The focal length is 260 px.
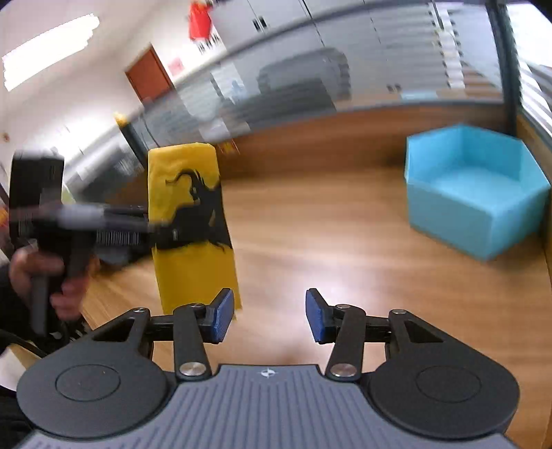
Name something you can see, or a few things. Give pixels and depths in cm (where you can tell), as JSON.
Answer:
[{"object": "blue bin", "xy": [473, 193], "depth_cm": 27.0}, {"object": "wooden table", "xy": [345, 241]}]

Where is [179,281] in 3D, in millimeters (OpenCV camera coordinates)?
(-73, 35, 180)

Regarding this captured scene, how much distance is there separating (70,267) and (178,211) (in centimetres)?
10.5

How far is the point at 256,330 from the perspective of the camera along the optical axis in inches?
10.25

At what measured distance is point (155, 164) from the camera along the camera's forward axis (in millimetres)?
171

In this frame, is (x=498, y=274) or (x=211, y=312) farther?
(x=498, y=274)

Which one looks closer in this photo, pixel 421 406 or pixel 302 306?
pixel 421 406

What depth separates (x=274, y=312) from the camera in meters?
0.272

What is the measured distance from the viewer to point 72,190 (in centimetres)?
83.9

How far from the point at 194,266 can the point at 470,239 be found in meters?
0.259

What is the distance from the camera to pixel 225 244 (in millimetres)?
197

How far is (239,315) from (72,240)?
0.644 feet

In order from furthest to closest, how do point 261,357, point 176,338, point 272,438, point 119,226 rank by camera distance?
point 261,357 > point 119,226 > point 176,338 > point 272,438

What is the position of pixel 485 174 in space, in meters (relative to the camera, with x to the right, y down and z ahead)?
(0.304, -0.088, 0.278)

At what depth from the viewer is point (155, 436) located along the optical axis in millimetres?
32

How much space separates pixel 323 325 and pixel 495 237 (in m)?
0.212

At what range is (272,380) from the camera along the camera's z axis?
0.052m

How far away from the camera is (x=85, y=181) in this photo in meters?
0.883
